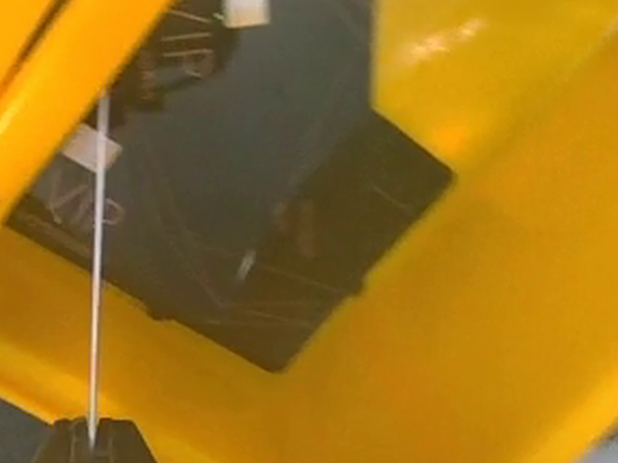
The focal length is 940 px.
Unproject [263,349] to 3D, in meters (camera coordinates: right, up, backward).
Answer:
(-0.012, -0.030, -0.237)

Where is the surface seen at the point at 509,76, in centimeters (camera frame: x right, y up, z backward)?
(4.3, 3.4, -22.5)

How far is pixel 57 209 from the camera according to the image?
0.685 feet

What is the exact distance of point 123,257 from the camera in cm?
21.6

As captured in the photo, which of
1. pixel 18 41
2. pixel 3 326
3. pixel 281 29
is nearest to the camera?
pixel 18 41

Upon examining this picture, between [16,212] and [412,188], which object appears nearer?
[16,212]

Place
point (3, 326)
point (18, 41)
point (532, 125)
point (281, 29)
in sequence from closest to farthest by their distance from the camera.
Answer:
point (18, 41)
point (3, 326)
point (281, 29)
point (532, 125)

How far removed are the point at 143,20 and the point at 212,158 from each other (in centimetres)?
8.4

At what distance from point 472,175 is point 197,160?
0.065m

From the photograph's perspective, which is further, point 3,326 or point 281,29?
point 281,29

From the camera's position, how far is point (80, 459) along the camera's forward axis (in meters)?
0.115

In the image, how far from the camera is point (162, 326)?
0.222 m

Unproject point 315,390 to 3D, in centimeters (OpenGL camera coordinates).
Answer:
(0.1, -3.9, -23.1)

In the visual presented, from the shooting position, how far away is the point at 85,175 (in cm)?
20.7

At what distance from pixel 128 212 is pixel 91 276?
0.017 metres

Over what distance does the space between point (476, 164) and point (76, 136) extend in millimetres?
93

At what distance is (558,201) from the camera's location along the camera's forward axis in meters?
0.210

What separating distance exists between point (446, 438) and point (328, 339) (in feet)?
0.165

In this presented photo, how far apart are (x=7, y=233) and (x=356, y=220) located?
82 mm

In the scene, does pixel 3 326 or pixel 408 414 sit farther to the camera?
pixel 408 414

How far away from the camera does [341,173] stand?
22.2 cm

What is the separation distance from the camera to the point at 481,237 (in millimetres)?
221

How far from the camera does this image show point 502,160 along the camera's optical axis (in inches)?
9.01
